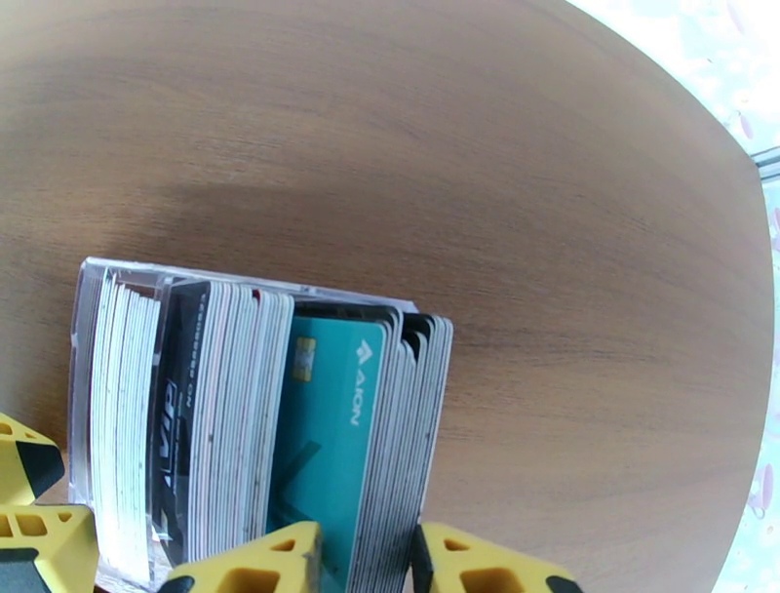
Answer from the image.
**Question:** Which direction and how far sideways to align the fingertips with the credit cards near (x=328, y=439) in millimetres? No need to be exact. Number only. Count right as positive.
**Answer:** -15

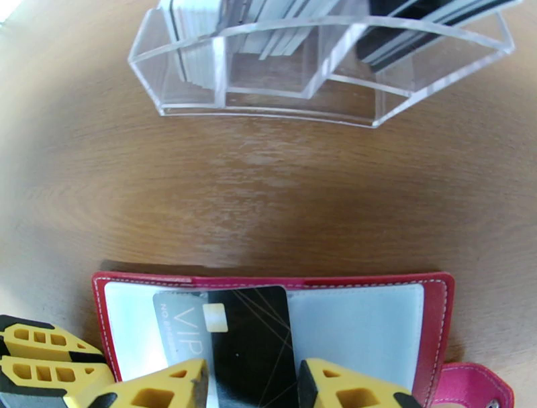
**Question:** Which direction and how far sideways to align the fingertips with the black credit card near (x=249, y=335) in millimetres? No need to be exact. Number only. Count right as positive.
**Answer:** -8

